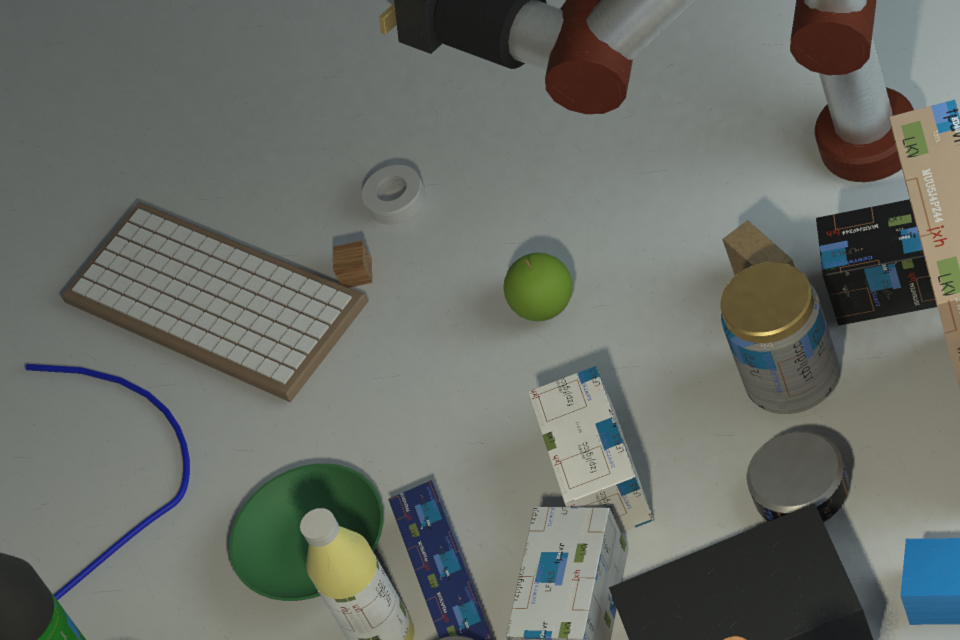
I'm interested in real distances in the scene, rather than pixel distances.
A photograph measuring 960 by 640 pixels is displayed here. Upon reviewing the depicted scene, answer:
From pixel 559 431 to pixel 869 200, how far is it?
0.390 metres

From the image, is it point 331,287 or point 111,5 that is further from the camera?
point 111,5

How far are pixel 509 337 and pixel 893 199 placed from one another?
1.245ft

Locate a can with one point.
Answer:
(797, 475)

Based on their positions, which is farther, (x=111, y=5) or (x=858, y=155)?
(x=111, y=5)

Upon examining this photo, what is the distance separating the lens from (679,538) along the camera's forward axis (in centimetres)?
260.3

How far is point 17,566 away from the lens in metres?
2.523

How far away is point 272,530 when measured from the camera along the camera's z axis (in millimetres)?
2726

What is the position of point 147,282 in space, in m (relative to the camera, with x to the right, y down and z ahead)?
(-0.328, -0.037, 2.942)

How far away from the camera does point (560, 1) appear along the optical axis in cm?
304.0

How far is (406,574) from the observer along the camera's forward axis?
2663mm

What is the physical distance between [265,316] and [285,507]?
0.227 m

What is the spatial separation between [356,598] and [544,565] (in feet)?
0.534

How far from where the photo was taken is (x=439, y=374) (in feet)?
9.154

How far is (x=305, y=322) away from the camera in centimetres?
285.3

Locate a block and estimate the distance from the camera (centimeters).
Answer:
[352,264], 286.3 centimeters

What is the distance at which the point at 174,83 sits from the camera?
3127mm

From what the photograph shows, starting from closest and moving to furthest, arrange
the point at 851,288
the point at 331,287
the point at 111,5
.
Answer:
the point at 851,288 → the point at 331,287 → the point at 111,5

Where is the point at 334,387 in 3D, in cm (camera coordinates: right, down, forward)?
(-13.8, 6.4, 281.6)
